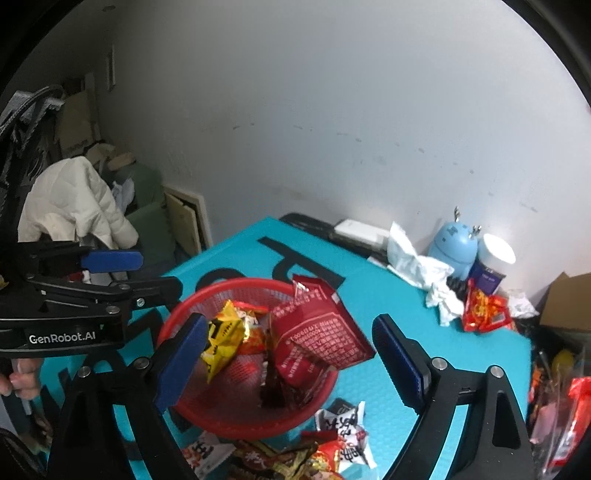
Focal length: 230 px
pixel column 167, row 244 depth (centimetres) ... 103.3
closer to viewer pixel column 155, row 147 vs pixel column 248, row 320 ... pixel column 248, row 320
pixel column 461, row 273 z distance from camera (centimetres) ... 28.3
depth order pixel column 358, row 346 vs pixel column 384, row 150 - farther ... pixel column 384, row 150
pixel column 135, row 155 z-depth (centimetres) ... 114.5
pixel column 155, row 147–pixel column 461, row 273 distance (centimetres) ... 125.3
spatial distance pixel column 384, row 150 to pixel column 358, row 346 (centimetres) ... 34.5
dist pixel column 248, row 320 to pixel column 167, row 244 (centimetres) ... 98.8
